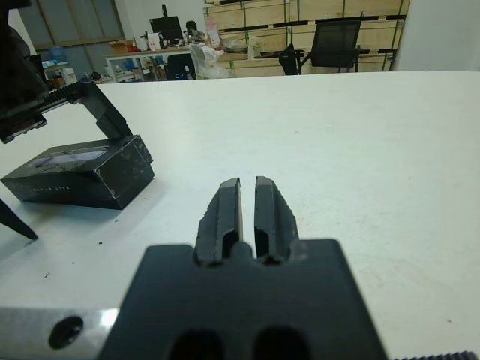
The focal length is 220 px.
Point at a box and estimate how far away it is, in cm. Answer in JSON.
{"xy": [79, 174], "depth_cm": 15.9}
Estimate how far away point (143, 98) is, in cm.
51.3
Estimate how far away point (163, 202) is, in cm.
17.7
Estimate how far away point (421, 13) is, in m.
1.86
